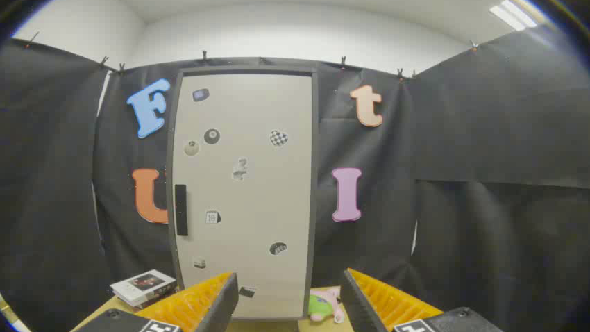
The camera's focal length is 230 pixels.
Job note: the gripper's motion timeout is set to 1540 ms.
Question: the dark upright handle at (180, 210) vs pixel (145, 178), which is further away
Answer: pixel (145, 178)

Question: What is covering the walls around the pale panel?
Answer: Black sheeting is hung over the walls, with white wall visible above it.

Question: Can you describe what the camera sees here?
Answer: A pale door or panel with a grey frame and several stickers stands in front of the camera, with black sheeting hung around it. Colourful letters are fixed to the sheeting on both sides, and a book-like item and a green and pink object sit low down. Two orange and black gripper fingers reach in from the bottom.

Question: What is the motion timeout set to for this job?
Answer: The motion timeout is set to 1540 ms.

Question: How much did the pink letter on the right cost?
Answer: The photo doesn't show a price, so I can't tell what it cost.

